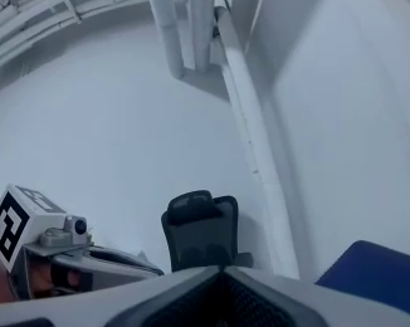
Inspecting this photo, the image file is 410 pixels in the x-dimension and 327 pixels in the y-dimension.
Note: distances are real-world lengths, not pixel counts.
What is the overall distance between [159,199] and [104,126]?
719mm

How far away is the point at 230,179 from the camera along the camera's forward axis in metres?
1.34

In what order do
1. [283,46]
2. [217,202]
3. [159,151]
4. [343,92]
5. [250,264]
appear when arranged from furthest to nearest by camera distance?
[159,151]
[217,202]
[283,46]
[250,264]
[343,92]

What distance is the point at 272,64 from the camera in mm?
961

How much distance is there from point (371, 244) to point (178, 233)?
41.22 inches

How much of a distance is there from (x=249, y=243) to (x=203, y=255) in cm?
39.0

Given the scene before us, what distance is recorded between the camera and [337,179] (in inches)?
25.12

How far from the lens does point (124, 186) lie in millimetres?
1331

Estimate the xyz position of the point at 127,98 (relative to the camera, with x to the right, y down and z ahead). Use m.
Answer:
(-0.616, -0.518, 1.441)

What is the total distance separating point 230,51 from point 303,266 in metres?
1.29

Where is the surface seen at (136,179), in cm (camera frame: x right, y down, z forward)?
(-49.7, 11.0, 134.0)

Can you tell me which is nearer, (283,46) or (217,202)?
(283,46)

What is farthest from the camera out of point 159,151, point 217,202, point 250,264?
point 159,151

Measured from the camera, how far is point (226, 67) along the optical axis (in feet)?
3.55

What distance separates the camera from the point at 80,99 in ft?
4.75

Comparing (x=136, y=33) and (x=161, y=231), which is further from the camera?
(x=136, y=33)

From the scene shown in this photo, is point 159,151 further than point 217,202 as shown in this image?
Yes

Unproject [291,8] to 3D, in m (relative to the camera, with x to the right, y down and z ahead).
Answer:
(0.345, -0.658, 0.631)

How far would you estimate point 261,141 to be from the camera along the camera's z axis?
0.85 metres

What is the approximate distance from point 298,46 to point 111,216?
1.52 metres

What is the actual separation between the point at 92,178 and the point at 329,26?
63.96 inches

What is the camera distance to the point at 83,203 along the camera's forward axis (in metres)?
1.31

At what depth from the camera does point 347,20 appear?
1.308 ft
